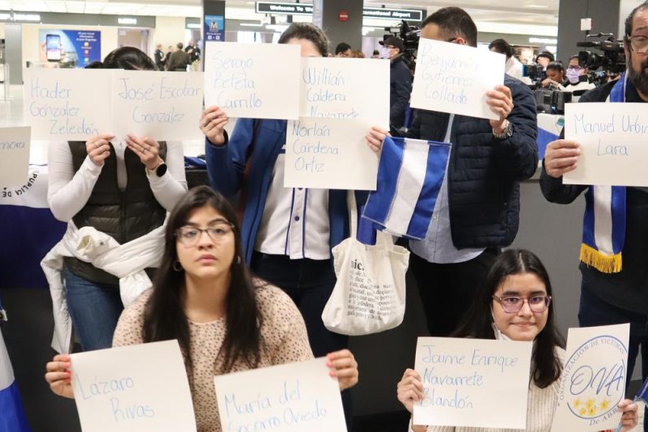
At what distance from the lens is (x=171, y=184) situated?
2504 mm

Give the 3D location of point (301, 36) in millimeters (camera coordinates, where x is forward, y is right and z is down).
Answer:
(2687, -70, -575)

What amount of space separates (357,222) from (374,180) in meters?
0.18

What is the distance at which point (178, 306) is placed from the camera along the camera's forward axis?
2.10 metres

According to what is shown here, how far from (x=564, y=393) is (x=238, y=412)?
771 millimetres

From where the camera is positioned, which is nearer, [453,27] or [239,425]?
[239,425]

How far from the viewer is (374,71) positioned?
7.76ft

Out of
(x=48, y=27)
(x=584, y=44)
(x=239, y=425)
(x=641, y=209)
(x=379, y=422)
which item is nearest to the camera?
(x=239, y=425)

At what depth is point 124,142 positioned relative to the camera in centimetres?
242

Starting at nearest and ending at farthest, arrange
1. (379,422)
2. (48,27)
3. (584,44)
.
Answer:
(379,422)
(584,44)
(48,27)

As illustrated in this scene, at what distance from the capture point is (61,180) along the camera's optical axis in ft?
8.36

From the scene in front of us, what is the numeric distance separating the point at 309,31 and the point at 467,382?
1.33 m

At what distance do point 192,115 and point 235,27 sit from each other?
26.8 m

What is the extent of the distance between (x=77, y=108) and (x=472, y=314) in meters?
1.21

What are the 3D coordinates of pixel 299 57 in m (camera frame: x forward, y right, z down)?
(2.33, -0.06, -0.44)

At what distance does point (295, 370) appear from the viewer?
6.25 ft

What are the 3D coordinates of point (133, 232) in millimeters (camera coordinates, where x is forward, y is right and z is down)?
(2550, -564, 49)

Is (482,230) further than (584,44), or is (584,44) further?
(584,44)

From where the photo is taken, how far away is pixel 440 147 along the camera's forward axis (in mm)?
2441

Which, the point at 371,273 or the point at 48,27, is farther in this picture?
the point at 48,27

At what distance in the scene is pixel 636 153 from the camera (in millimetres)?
2144

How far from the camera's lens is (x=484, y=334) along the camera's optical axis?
2101mm

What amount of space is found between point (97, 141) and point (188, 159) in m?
0.79
